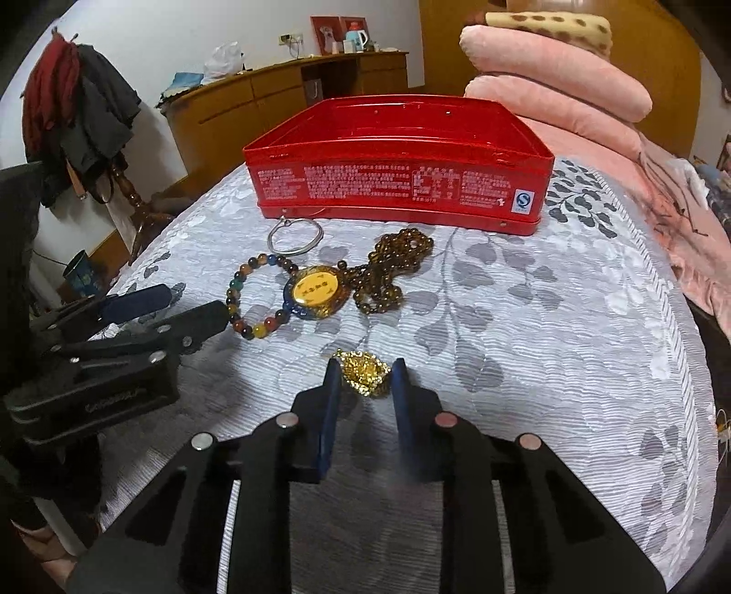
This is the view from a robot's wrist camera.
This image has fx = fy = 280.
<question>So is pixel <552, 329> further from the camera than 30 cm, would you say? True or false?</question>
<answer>False.</answer>
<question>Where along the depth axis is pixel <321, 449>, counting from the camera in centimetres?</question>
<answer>Roughly 7.2 cm.</answer>
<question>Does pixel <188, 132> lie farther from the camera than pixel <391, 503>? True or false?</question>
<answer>True.</answer>
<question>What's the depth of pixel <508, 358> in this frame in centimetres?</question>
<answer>Roughly 13.2 cm.</answer>
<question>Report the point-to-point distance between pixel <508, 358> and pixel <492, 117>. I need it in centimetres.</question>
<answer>Roughly 33.5 cm.</answer>
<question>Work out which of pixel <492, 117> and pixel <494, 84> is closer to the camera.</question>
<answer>Pixel <492, 117>.</answer>
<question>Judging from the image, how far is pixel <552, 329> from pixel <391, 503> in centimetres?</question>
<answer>Roughly 12.7 cm.</answer>
